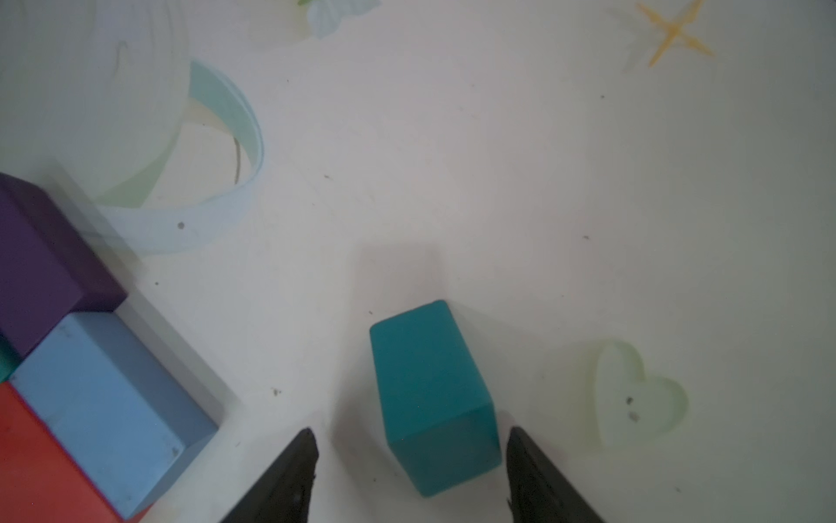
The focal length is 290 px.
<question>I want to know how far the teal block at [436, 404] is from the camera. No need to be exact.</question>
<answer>3 inches</answer>
